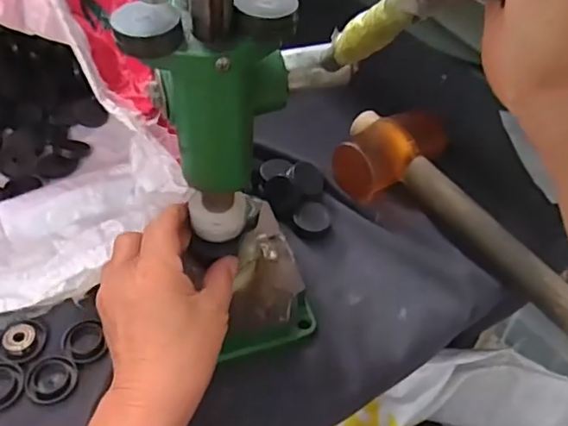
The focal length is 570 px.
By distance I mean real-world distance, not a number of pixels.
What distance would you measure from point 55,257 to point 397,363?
273 mm

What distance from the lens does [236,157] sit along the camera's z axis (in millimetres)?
346

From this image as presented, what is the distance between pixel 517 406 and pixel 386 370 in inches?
7.26

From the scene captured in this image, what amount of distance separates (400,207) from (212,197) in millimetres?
213

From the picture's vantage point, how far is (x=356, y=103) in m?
0.63

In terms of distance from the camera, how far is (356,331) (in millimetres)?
443

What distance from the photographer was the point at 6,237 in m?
0.45

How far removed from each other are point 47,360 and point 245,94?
23.8cm

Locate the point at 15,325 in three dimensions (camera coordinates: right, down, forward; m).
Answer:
(-0.195, 0.082, 0.418)

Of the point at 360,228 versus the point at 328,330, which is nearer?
the point at 328,330

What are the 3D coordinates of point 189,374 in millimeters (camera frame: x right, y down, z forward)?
(-54, 92, 325)

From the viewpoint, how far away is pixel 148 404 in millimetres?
313

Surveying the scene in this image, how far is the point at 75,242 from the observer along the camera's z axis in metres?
0.44

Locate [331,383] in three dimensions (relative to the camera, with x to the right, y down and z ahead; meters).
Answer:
(0.035, 0.123, 0.414)

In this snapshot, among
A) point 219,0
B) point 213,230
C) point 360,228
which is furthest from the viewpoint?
point 360,228

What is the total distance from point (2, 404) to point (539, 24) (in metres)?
0.39

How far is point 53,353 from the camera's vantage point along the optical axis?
0.41 m

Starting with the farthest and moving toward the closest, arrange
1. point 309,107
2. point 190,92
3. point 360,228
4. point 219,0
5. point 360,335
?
1. point 309,107
2. point 360,228
3. point 360,335
4. point 190,92
5. point 219,0

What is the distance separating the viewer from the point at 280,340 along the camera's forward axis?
1.390 ft

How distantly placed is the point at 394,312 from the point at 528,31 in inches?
12.26

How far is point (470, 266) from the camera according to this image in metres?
0.48

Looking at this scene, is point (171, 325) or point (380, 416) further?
point (380, 416)

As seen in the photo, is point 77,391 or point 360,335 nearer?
point 77,391
